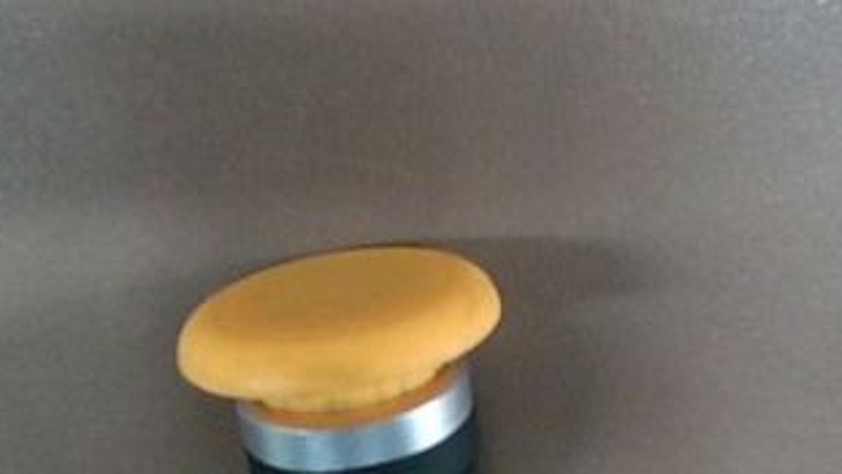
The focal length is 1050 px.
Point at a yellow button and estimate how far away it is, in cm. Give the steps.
Location: (326, 331)
Edge pixels: (181, 358), (499, 305)
Size in pixels = sqrt((499 - 181)**2 + (358 - 305)**2) = 322 px
Physical size ~ 3.8 cm
Depth = focal length * physical size / size in pixels = 1050 * 3.8 / 322 = 12.4 cm
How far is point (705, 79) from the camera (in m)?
0.136
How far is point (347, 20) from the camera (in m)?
0.136
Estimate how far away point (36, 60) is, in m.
0.139
